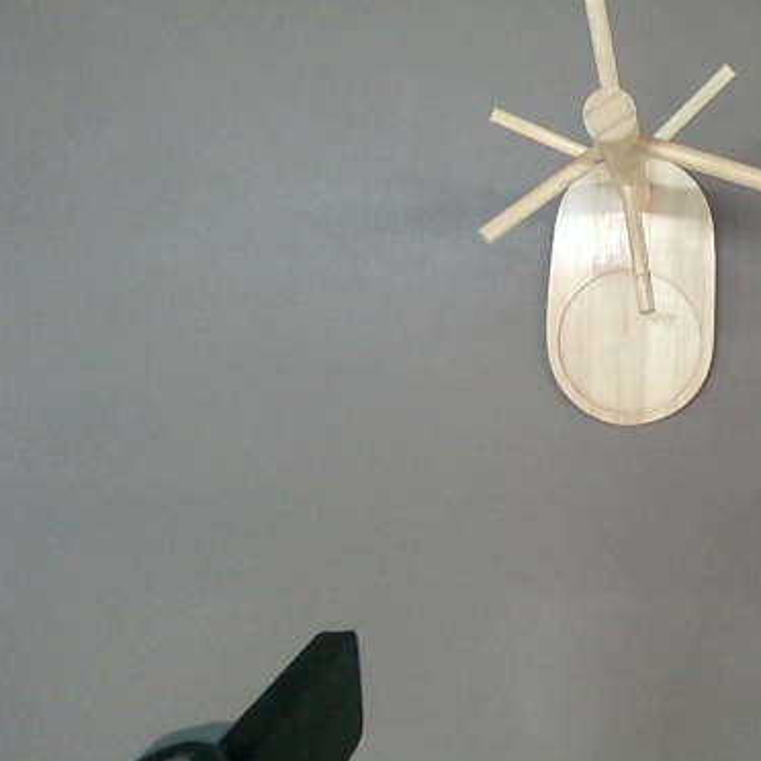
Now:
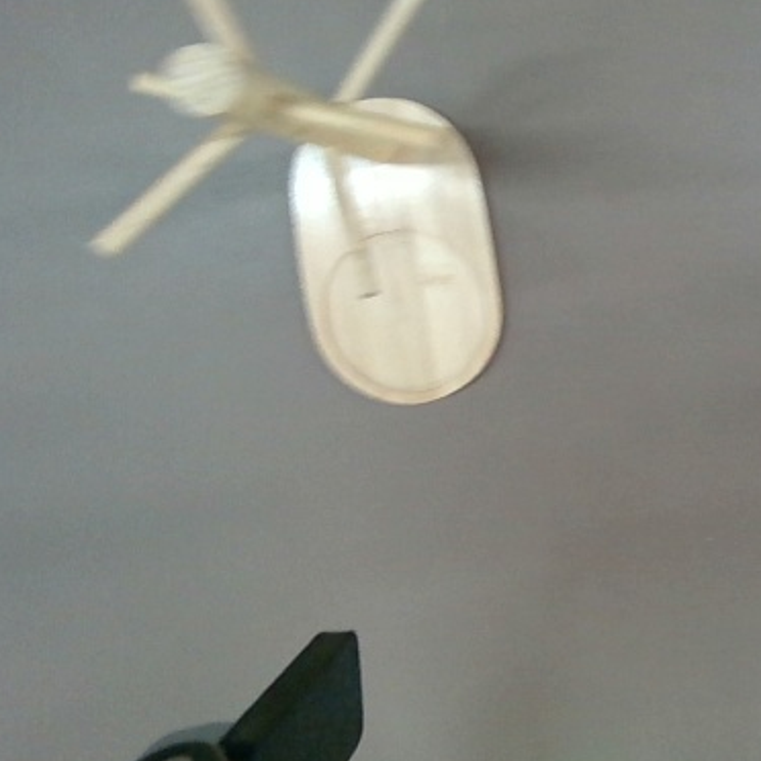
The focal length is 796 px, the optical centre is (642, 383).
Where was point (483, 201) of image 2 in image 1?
[713, 254]
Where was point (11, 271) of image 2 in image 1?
[311, 258]
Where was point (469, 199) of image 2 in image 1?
[702, 251]
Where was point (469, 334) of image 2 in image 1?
[679, 370]
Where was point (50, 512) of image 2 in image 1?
[291, 467]
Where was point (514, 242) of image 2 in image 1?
[733, 295]
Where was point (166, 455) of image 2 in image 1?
[397, 434]
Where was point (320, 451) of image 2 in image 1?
[527, 453]
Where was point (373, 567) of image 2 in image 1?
[551, 569]
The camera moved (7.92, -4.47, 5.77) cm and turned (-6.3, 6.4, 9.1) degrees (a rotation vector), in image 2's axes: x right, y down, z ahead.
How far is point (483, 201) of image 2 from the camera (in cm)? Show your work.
Same point in image 1: (713, 254)
Lens distortion: small
Corrected for the turn = (713, 254) rotated by (6.3, -6.4, -9.1) degrees = (596, 160)
Parallax in x = 596 - 483 = 113 px
Pixels from centre = 596 - 642 = -46 px
Depth = (focal length * move right - pixels from centre * move ahead) / parallax = (796 * 7.92 - (-46) * 5.77) / 113 = (6304.32 - (-265.42)) / 113 = 6569.74 / 113 = 58.1 cm
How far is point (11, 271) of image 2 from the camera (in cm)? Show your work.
Same point in image 1: (311, 258)
Lens distortion: too large to triangulate
Estimated depth ~ 55.1 cm
